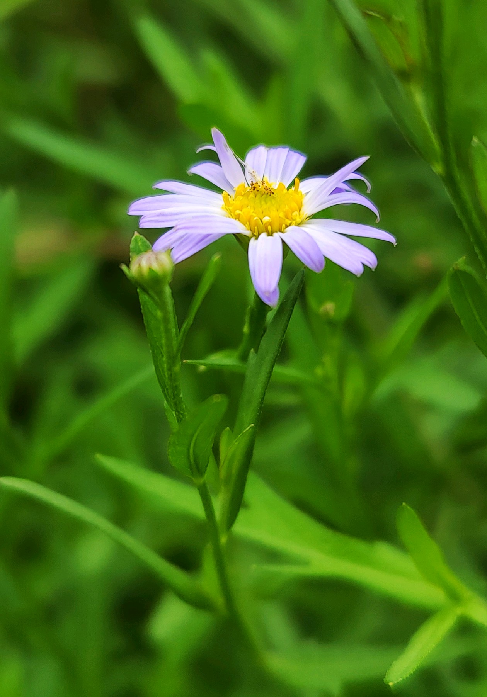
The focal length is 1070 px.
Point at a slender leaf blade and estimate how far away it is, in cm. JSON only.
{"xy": [200, 294], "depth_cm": 11.1}
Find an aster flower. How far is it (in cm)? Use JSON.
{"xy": [262, 212], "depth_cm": 11.3}
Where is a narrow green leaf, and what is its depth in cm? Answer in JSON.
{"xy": [293, 539], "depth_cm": 13.1}
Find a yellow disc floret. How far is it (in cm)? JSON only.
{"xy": [266, 206], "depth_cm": 11.4}
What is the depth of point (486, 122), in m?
0.175
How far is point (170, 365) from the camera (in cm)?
10.6
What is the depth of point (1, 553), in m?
0.171
